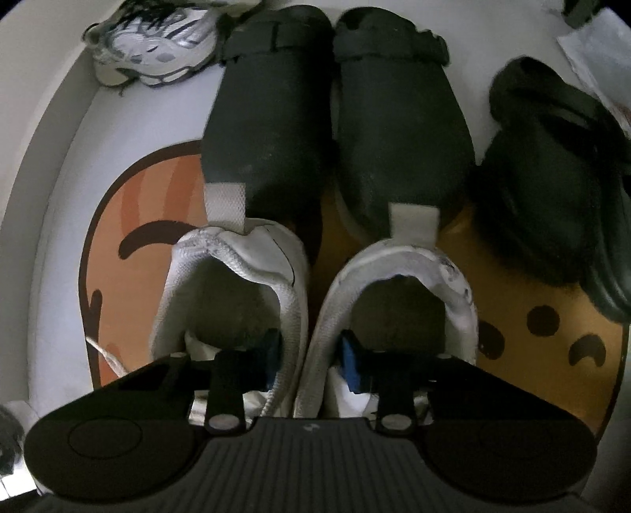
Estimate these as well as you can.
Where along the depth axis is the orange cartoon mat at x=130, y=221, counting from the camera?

27.2 cm.

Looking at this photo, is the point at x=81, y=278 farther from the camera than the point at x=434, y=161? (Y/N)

Y.

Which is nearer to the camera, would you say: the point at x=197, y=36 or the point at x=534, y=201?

The point at x=534, y=201.

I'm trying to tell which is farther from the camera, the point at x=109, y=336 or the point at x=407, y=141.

The point at x=109, y=336.

